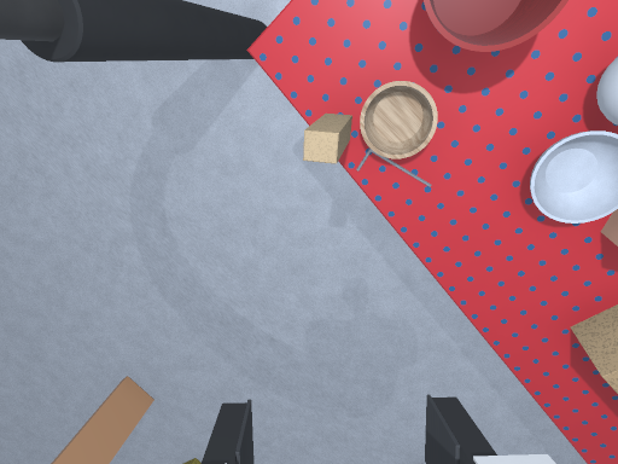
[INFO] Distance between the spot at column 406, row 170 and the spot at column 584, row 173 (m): 0.164
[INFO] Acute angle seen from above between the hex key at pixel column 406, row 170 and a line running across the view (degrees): 28
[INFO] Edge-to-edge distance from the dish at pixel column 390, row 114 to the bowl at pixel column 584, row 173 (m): 0.094
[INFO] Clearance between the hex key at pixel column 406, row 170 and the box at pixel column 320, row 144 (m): 0.022
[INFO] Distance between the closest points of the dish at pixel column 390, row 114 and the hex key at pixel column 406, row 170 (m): 0.010
